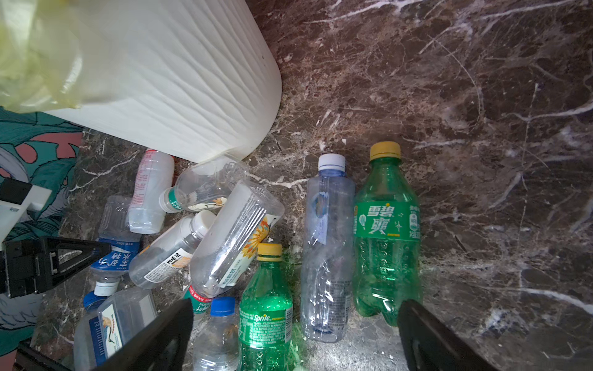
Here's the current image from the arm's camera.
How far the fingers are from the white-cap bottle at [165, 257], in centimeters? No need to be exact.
approx. 28 cm

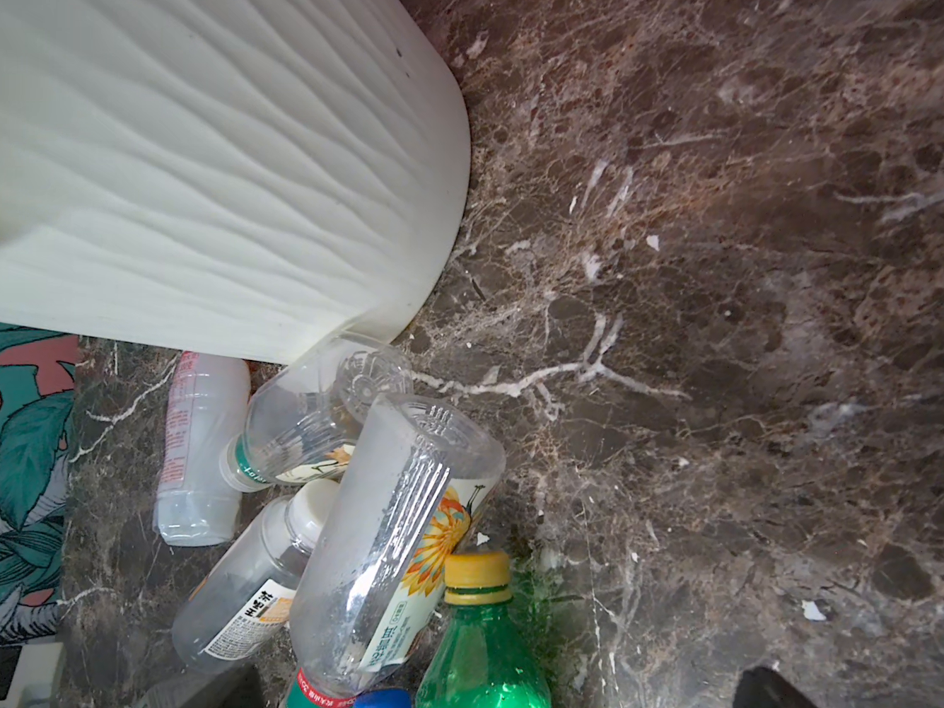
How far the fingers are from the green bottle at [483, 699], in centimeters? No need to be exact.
approx. 11 cm

